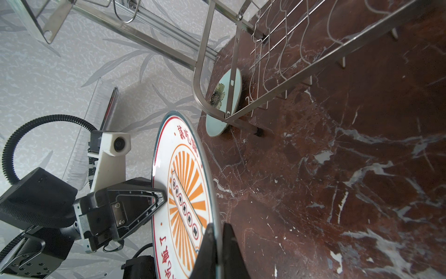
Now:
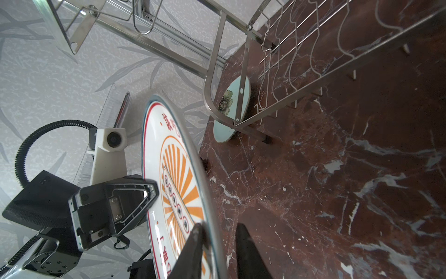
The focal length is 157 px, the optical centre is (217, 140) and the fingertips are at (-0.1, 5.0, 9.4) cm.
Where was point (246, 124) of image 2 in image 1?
[237, 117]
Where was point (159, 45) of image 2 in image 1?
[147, 37]
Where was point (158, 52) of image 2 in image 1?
[147, 44]
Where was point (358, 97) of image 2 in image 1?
[347, 87]
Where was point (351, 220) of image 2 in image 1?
[341, 209]
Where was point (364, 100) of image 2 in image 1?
[354, 89]
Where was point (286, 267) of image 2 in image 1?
[278, 257]
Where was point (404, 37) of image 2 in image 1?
[392, 20]
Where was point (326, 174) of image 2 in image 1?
[316, 165]
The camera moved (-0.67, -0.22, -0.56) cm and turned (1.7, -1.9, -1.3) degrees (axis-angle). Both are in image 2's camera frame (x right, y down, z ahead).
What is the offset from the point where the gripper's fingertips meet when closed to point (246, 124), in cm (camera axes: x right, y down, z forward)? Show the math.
Match in image 1: (237, 117)
Lens distortion: small
With the camera's turn undone = (237, 117) rotated by (-1.7, 1.9, 1.3) degrees = (243, 122)
Shift in x = 243 − 246 = -3 px, too small to triangulate
Depth ≈ 26.4 cm
Right of the camera ≈ 4.9 cm
Down from the camera ≈ -2.5 cm
From the fingertips = (right, down, depth) − fingertips = (4.9, -2.5, 26.4) − (-0.1, 5.0, 9.4) = (5.0, -7.5, 17.0) cm
Would the fingertips close on that exact spot? no
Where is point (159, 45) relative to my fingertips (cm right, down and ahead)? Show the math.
Match in image 1: (147, 37)
Lens distortion: small
With the camera's turn undone = (147, 37) rotated by (-1.7, 1.9, 1.3) degrees = (157, 43)
Shift in x = 157 − 159 = -2 px, too small to triangulate
Depth ≈ 25.0 cm
Right of the camera ≈ -9.2 cm
Down from the camera ≈ -14.2 cm
From the fingertips = (right, down, depth) − fingertips = (-9.2, -14.2, 25.0) − (-0.1, 5.0, 9.4) = (-9.1, -19.2, 15.6) cm
Would the fingertips close on that exact spot? no
